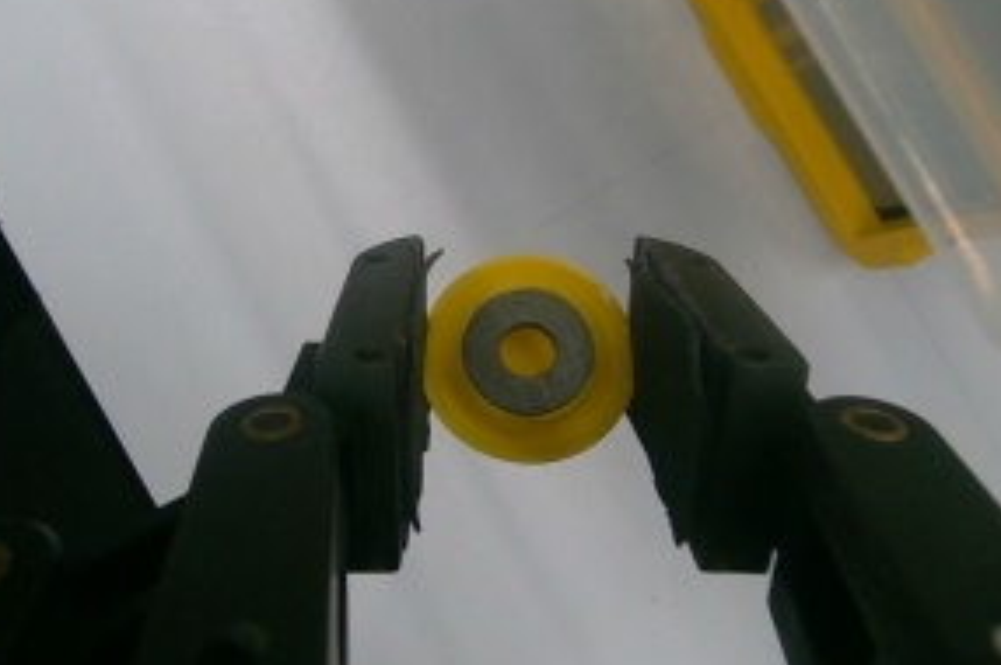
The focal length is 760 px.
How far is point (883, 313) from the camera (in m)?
0.352
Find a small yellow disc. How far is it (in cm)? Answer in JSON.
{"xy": [526, 369], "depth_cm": 9.8}
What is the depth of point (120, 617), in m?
0.064
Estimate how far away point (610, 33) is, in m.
0.354
